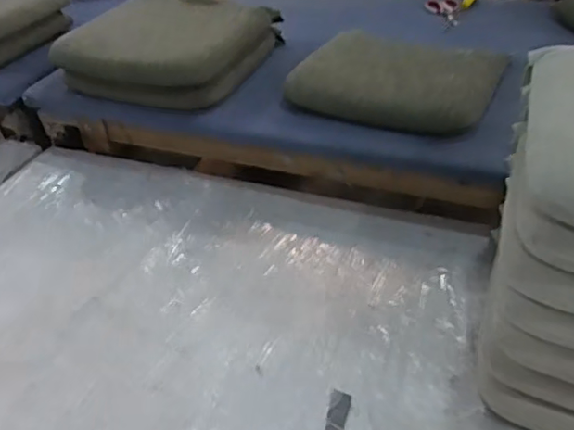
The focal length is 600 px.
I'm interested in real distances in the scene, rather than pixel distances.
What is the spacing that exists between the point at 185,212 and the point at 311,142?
32.9 cm

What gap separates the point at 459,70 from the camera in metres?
1.362

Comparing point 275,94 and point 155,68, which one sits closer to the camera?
point 155,68

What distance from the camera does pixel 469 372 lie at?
956mm

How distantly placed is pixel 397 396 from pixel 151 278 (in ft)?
1.670

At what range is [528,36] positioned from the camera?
1570 mm

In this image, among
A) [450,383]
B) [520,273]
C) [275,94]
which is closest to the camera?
[520,273]

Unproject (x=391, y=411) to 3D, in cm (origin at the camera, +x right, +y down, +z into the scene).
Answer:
(15.8, 29.6, 90.5)

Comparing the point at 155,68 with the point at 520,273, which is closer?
the point at 520,273

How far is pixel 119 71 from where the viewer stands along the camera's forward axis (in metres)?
1.337

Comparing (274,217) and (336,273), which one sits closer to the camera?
(336,273)

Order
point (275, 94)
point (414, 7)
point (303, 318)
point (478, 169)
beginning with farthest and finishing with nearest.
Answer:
point (414, 7) > point (275, 94) > point (478, 169) > point (303, 318)

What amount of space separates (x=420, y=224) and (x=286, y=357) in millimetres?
471

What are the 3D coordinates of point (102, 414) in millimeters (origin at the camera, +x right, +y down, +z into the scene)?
(-289, 313, 926)

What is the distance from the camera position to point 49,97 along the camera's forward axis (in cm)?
155.2

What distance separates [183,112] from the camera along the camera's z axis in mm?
1444

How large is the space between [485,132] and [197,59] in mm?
628

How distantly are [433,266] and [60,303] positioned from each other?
0.721 m

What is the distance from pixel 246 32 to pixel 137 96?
0.308 metres

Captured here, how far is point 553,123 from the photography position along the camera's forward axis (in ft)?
2.230

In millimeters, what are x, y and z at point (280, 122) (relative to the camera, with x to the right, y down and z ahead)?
(-16, -219, 1421)

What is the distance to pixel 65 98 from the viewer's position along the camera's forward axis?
5.065 feet

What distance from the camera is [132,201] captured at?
1.338 metres
